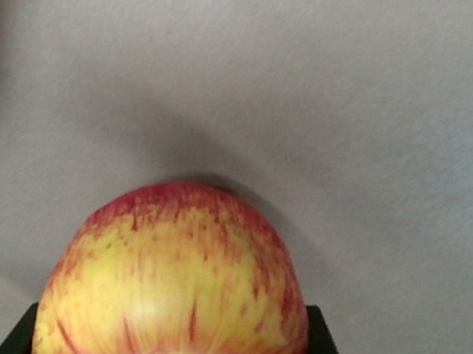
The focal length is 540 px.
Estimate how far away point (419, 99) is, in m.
0.162
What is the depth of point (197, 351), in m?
0.109
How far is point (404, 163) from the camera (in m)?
0.166
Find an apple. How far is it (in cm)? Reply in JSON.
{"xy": [171, 326], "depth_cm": 10.9}
